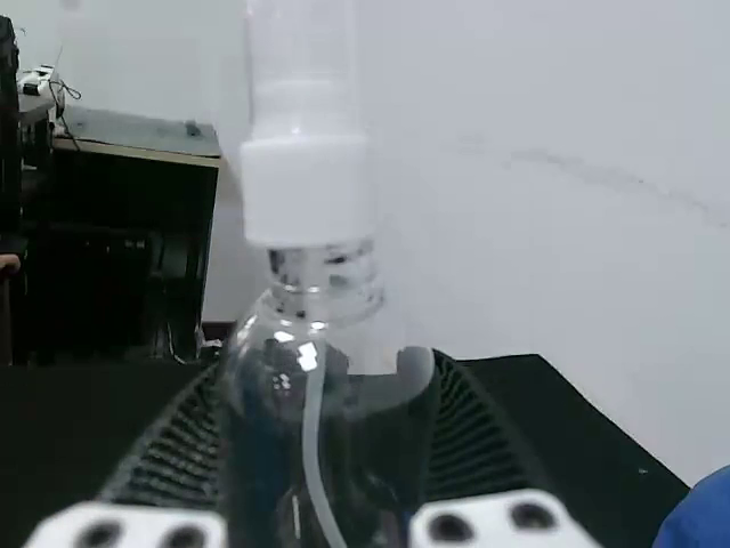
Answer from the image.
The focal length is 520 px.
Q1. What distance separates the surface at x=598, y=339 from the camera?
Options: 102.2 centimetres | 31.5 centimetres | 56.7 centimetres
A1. 56.7 centimetres

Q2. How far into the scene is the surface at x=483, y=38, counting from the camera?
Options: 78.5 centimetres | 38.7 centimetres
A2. 78.5 centimetres

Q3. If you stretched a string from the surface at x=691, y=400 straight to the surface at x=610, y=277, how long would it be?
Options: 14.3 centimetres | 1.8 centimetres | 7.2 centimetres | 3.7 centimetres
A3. 14.3 centimetres

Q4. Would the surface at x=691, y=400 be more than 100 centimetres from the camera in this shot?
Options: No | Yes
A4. No

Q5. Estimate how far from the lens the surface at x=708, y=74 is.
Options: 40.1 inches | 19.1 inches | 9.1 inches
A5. 19.1 inches

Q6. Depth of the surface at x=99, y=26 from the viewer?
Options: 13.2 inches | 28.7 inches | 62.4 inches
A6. 62.4 inches

